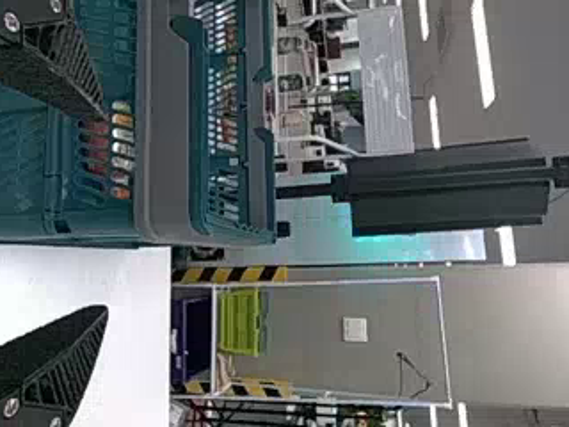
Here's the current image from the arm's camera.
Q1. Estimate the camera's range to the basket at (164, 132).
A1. I'd say 0.30m.

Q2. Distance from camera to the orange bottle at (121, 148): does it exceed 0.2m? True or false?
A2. True

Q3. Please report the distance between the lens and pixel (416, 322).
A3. Pixel (416, 322) sits about 2.10m away.

